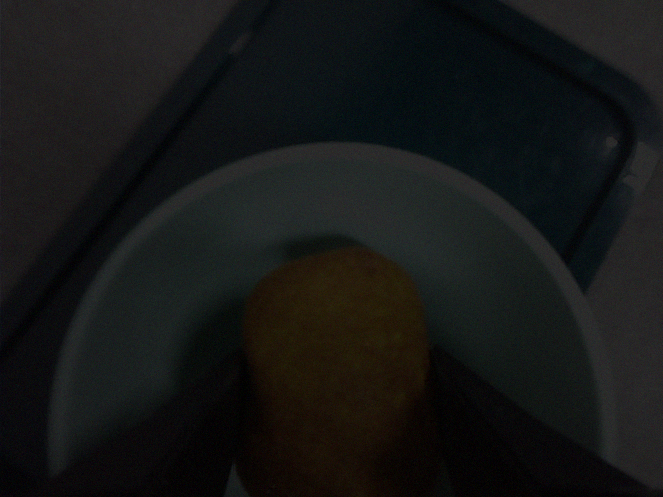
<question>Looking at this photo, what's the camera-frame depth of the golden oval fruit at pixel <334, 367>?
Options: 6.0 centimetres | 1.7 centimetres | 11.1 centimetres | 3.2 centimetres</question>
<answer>11.1 centimetres</answer>
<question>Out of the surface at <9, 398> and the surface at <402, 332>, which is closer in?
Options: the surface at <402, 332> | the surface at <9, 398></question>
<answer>the surface at <402, 332></answer>
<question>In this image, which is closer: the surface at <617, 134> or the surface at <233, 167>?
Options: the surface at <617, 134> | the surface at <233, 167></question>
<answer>the surface at <233, 167></answer>
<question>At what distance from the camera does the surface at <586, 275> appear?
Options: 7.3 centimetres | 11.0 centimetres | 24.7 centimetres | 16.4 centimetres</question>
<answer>16.4 centimetres</answer>
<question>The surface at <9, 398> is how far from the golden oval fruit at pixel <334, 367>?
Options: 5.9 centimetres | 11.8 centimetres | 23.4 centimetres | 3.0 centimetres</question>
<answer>11.8 centimetres</answer>
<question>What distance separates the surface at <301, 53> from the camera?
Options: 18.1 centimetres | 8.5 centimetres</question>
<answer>18.1 centimetres</answer>
